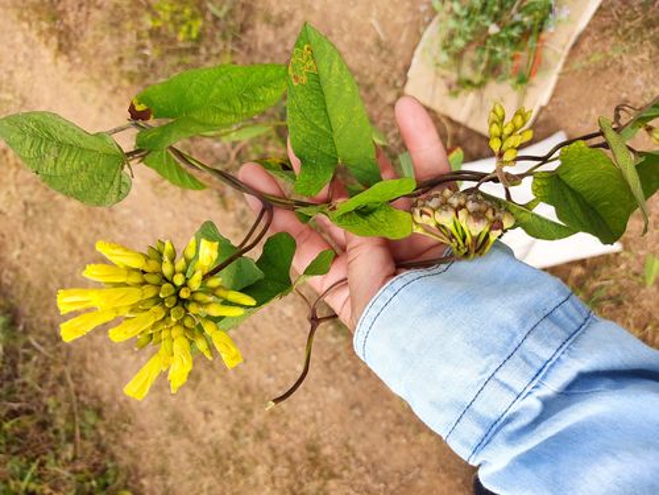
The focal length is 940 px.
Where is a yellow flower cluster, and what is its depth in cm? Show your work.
Position in the image: (157, 306)
Endpoints: (59, 291), (244, 312)
Size in the image = sqrt((244 - 59)^2 + (312 - 291)^2) = 186 px
Actual size ≈ 9.4 cm
Depth = focal length * actual size / size in the image = 940 * 9.4 / 186 = 47.5 cm
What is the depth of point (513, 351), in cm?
51.7
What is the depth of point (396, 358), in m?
0.548
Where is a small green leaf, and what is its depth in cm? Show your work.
Position in the image: (326, 116)
Endpoints: (307, 24), (331, 177)
Size in the image = sqrt((331 - 307)^2 + (177 - 24)^2) = 155 px
Actual size ≈ 8.1 cm
Depth = focal length * actual size / size in the image = 940 * 8.1 / 155 = 49.1 cm
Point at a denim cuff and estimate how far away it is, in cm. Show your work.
Position in the image: (468, 341)
Endpoints: (376, 372), (579, 301)
Size in the image = sqrt((579 - 376)^2 + (372 - 301)^2) = 215 px
Actual size ≈ 12.2 cm
Depth = focal length * actual size / size in the image = 940 * 12.2 / 215 = 53.3 cm
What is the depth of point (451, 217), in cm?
48.3
